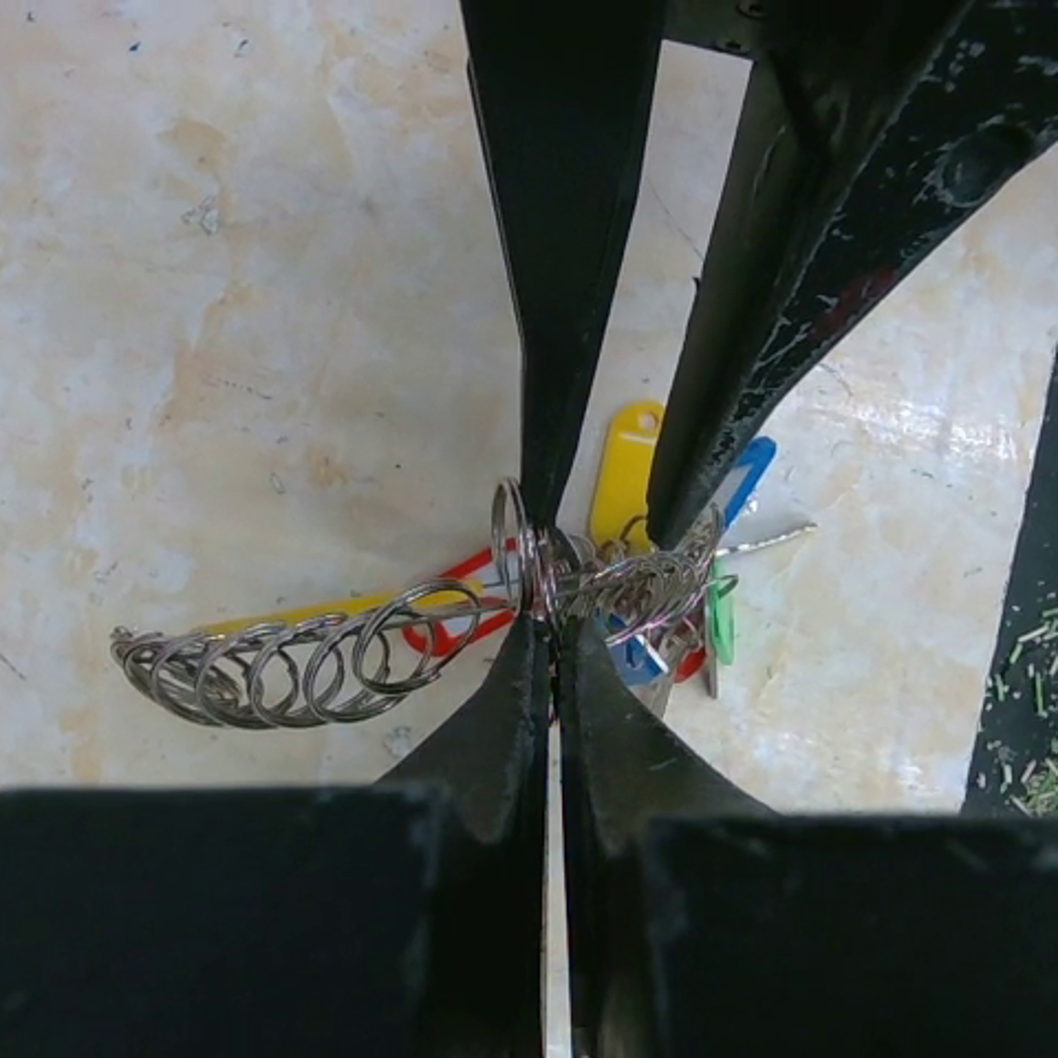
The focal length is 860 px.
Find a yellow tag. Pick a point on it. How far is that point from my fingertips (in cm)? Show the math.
Where the fingertips would meet: pixel (561, 641), depth ≈ 14.9 cm
Yellow tag: pixel (620, 494), depth ≈ 25.7 cm
Ahead = object depth - fingertip depth = 25.7 - 14.9 = 10.8 cm
Right of the fingertips ≈ 1.8 cm
Down from the fingertips ≈ -3.0 cm
Straight-line distance = √(ahead² + right² + down²) = √(10.8² + 1.8² + (-3.0)²) = 11.4 cm
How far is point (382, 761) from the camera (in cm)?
25.0
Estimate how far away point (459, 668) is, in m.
0.252
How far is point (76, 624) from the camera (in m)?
0.253
